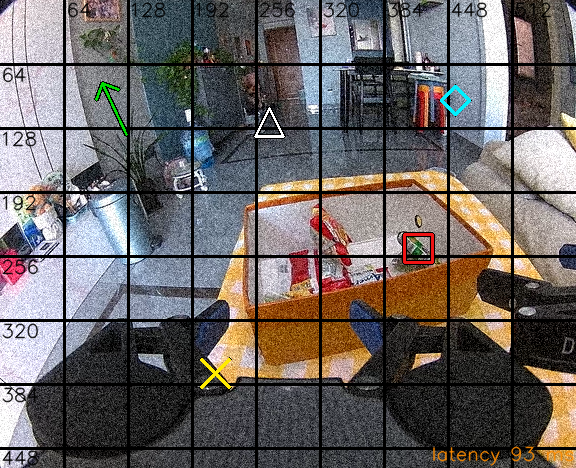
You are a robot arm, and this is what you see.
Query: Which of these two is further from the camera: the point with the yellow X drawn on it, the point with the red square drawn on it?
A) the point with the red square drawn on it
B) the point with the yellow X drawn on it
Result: A
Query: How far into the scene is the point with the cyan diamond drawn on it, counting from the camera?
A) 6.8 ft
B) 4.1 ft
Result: A
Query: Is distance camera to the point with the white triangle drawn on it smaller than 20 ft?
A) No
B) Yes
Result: B
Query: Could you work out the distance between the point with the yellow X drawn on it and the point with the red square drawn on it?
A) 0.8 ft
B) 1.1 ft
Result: B
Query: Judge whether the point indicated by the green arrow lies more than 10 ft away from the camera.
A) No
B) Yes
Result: A
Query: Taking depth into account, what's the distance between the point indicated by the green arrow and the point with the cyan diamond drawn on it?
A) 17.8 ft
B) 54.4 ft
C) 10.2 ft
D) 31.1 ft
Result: C
